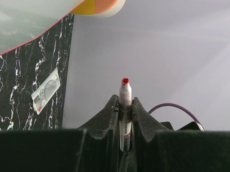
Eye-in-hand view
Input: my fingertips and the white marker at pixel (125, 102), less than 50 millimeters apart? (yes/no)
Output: Yes
